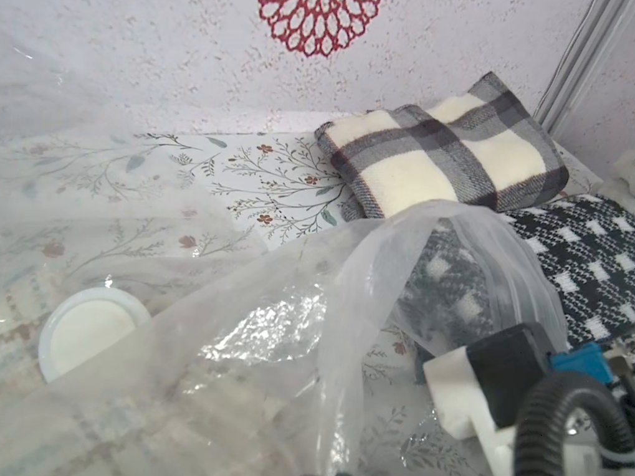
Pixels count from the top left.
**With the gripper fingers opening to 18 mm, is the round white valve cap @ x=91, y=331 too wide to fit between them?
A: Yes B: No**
A

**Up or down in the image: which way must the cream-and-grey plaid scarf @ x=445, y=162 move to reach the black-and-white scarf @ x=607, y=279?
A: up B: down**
B

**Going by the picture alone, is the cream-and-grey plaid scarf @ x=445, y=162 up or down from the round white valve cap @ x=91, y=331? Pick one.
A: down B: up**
B

